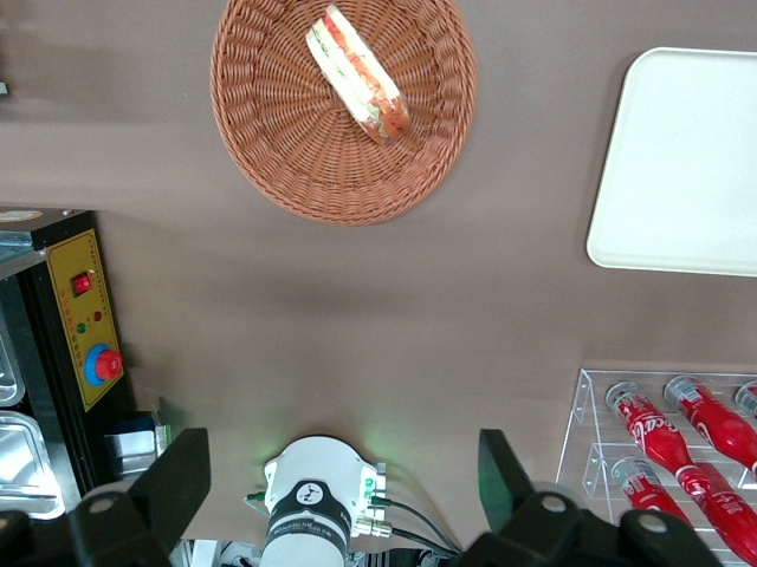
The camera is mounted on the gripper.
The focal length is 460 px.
lateral and vertical TCP move to the sandwich located at (369,93): Right: 0.1 inches, then up: 7.6 inches.
the sandwich located at (369,93) forward offset from the gripper tips along the gripper's axis: 12.4 inches.
